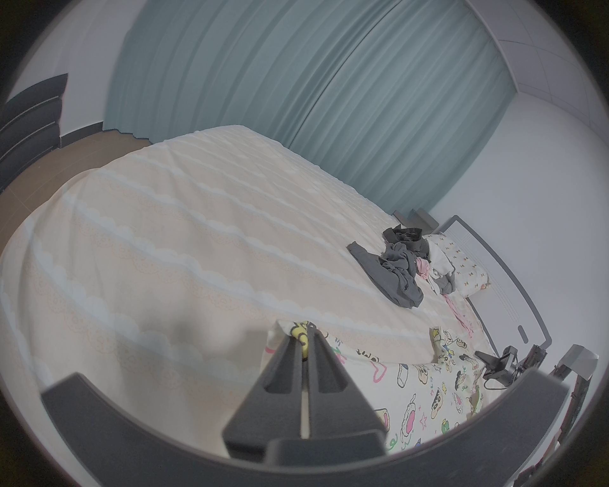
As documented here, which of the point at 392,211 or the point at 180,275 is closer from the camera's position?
the point at 180,275

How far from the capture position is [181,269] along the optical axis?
0.134 metres

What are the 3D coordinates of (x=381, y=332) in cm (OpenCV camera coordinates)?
(12.0, 13.7, 22.1)

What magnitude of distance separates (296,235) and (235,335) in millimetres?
190

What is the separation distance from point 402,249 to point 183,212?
53.9cm

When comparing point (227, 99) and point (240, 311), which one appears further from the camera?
point (227, 99)

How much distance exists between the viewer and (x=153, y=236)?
0.442ft

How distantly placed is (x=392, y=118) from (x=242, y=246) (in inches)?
57.80

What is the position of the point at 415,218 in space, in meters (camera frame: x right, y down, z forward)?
(1.274, -0.283, 1.650)

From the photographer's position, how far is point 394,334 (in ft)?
0.758

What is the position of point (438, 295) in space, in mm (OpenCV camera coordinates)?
(558, 213, 543)

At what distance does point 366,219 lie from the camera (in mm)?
629

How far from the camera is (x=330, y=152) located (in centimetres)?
115.9

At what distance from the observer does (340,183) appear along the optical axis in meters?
0.920

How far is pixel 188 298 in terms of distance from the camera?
121 mm

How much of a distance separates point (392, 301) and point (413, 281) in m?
0.108

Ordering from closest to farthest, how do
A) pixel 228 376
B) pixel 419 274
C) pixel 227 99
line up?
1. pixel 228 376
2. pixel 419 274
3. pixel 227 99

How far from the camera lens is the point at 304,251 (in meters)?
0.263

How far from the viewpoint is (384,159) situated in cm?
121.8

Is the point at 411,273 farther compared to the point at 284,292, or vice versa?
the point at 411,273

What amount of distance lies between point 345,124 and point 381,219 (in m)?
0.774

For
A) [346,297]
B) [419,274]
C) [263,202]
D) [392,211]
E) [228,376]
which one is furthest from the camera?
[392,211]

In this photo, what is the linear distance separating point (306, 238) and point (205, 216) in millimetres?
168
